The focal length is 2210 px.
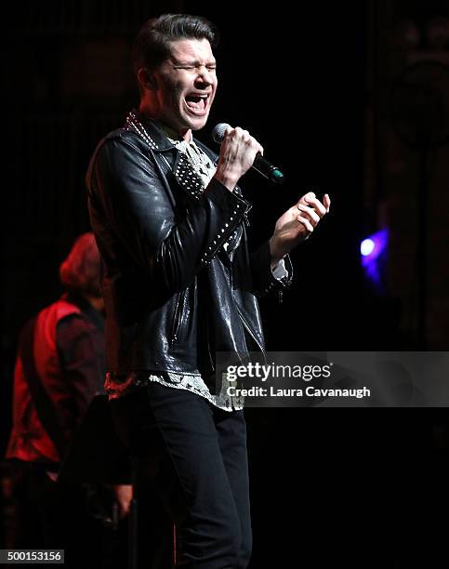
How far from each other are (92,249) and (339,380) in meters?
3.13

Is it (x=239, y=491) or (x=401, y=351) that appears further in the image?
(x=401, y=351)

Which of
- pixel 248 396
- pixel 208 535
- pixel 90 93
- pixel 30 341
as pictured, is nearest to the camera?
pixel 208 535

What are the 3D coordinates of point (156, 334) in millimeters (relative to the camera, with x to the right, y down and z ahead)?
(-147, 108, 4805)

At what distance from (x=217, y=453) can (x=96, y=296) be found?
4467mm

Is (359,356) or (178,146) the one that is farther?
(359,356)

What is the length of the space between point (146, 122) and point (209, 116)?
1796 mm

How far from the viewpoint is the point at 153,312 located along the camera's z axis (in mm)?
4848

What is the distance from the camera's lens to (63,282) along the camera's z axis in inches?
365

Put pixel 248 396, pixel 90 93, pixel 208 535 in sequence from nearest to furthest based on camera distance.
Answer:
1. pixel 208 535
2. pixel 248 396
3. pixel 90 93

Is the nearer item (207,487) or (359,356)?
(207,487)

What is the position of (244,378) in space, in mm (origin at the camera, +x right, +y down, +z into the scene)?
(47, 217, 5102)

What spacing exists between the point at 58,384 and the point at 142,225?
4249mm

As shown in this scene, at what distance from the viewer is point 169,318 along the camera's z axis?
487 cm

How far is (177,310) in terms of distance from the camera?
4895 mm

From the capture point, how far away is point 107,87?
49.7ft

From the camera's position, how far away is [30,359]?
29.5ft

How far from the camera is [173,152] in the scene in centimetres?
509

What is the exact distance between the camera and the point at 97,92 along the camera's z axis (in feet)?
49.7

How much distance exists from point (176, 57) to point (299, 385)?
1528 millimetres

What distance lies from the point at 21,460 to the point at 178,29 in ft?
13.2

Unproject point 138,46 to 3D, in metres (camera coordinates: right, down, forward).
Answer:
(-0.20, -0.56, 5.18)

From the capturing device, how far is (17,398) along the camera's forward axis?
905cm
